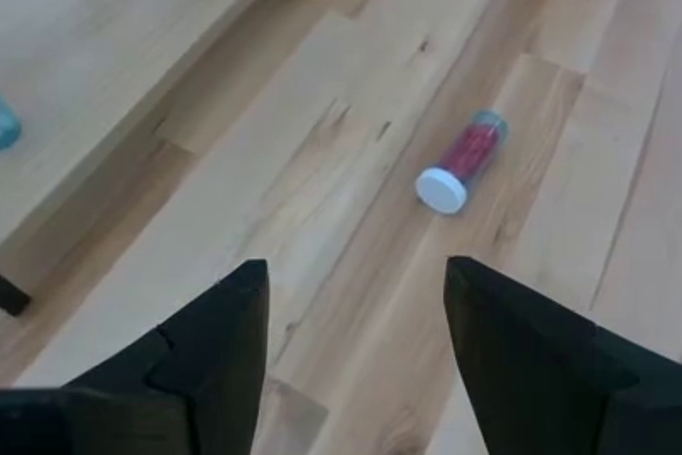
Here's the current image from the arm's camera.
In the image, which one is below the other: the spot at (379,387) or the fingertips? The spot at (379,387) appears below the fingertips in the image.
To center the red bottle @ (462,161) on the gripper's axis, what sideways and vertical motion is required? The alignment correction needed for the red bottle @ (462,161) in the gripper frame is 2.9 inches to the right and 1.3 inches down.
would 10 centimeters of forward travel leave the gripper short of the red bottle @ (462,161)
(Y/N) Y
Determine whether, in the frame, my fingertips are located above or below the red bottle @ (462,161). In the frame, the fingertips are below the red bottle @ (462,161).
